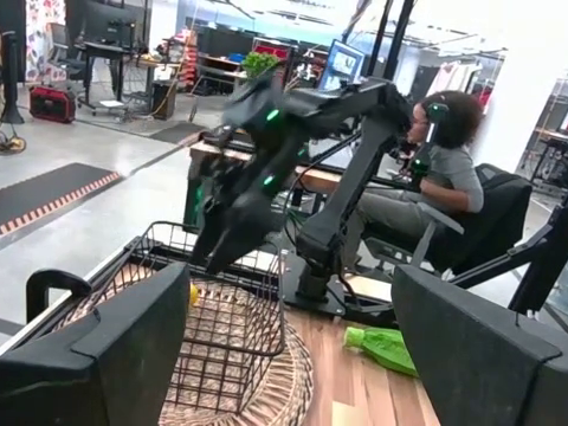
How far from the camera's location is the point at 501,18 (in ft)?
14.332

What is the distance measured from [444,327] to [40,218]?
280.7 cm

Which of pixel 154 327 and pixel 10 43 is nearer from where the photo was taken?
pixel 154 327

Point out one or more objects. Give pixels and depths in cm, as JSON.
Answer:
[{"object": "seated person", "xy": [451, 166], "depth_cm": 159.9}]

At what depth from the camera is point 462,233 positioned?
171.1 cm

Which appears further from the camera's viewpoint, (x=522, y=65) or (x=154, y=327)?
(x=522, y=65)

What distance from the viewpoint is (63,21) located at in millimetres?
4600

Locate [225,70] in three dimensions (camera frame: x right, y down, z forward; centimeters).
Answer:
(-80.8, -194.9, 520.9)

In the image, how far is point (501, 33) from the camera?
14.482ft

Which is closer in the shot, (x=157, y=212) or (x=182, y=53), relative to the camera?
(x=157, y=212)

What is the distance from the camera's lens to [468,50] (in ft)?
15.049

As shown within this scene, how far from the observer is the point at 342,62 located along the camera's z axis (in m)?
2.804

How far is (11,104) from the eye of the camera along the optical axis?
3779 mm

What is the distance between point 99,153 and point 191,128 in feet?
5.675

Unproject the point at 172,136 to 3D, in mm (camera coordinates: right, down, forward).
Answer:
(-1418, -963, 4776)

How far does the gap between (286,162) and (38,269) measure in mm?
1980

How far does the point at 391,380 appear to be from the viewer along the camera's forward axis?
23.36 inches

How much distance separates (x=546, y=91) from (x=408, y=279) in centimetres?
536.7
